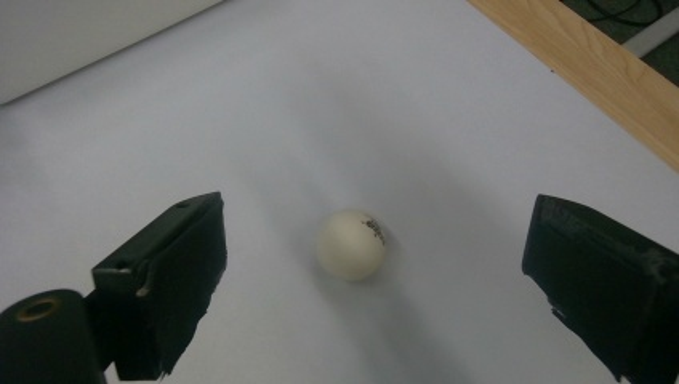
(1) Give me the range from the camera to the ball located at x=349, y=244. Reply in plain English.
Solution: The z-distance from the camera to the ball located at x=349, y=244 is 183 millimeters.
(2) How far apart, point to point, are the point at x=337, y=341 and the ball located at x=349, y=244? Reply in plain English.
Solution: The distance separating the point at x=337, y=341 and the ball located at x=349, y=244 is roughly 63 millimeters.
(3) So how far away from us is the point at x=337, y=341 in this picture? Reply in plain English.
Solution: The distance from the camera to the point at x=337, y=341 is 202 millimeters.
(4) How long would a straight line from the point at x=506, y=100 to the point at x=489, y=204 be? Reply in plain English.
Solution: Measured point to point, the point at x=506, y=100 and the point at x=489, y=204 are 90 millimeters apart.
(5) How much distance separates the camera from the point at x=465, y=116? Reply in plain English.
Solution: The camera is separated from the point at x=465, y=116 by 262 millimeters.
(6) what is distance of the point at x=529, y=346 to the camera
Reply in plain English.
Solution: Measured from the camera, the point at x=529, y=346 is 204 millimeters away.
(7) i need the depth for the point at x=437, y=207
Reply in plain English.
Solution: The point at x=437, y=207 appears at a camera distance of 234 millimeters.
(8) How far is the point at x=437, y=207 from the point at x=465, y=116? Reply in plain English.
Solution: The point at x=437, y=207 and the point at x=465, y=116 are 79 millimeters apart.
